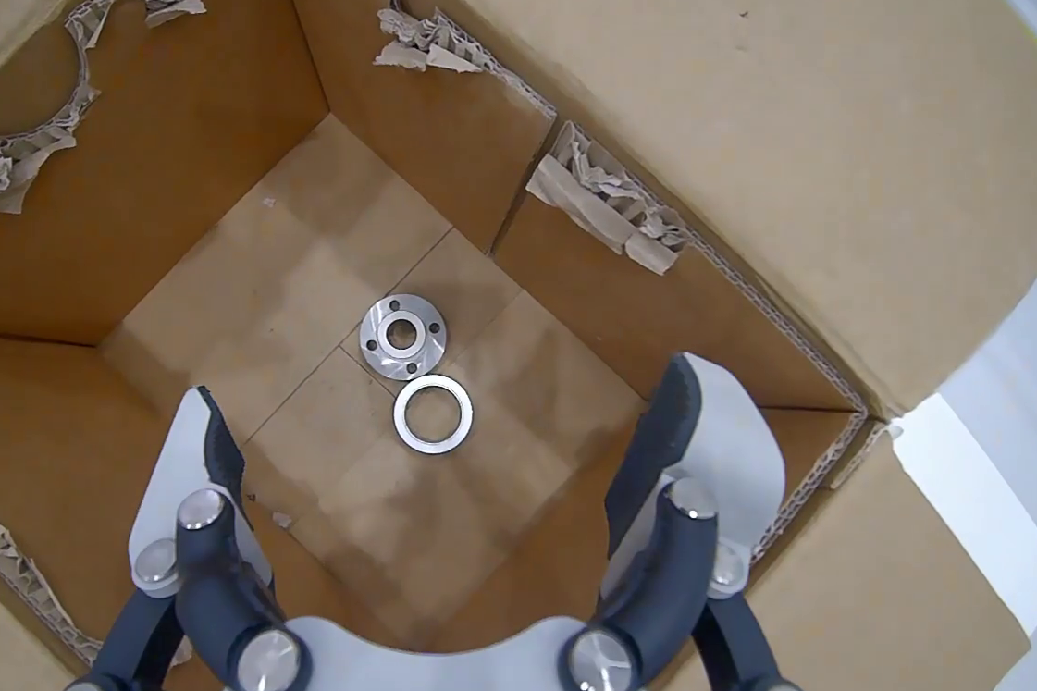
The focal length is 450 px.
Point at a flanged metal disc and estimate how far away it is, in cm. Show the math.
Location: (401, 339)
Edges: (360, 337), (446, 337)
Size in pixels = 446 − 360 = 86 px
Physical size ≈ 5.7 cm
Depth = focal length × physical size / size in pixels = 450 × 5.7 / 86 = 29.8 cm
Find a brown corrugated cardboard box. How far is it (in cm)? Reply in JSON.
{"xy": [775, 43], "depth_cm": 13.3}
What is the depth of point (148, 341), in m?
0.291
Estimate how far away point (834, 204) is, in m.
0.136
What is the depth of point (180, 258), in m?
0.294
